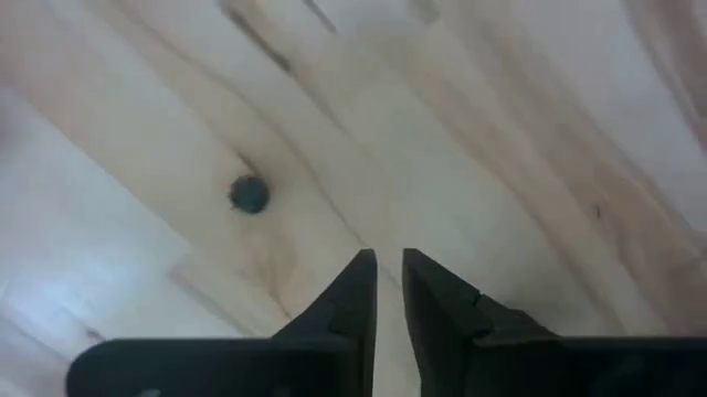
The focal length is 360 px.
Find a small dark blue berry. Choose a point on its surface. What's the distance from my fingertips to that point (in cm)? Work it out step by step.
Where the fingertips would meet: at (389, 260), depth ≈ 10.9 cm
Small dark blue berry: at (249, 194), depth ≈ 13.7 cm
Forward = object depth − fingertip depth = 13.7 − 10.9 = 2.8 cm
Right of the fingertips ≈ -5.1 cm
Down from the fingertips ≈ -2.0 cm
Distance = √(forward² + right² + down²) = √(2.8² + (-5.1)² + (-2.0)²) = 6.2 cm
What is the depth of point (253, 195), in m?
0.137
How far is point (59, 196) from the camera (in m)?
0.144
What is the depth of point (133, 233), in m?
0.150
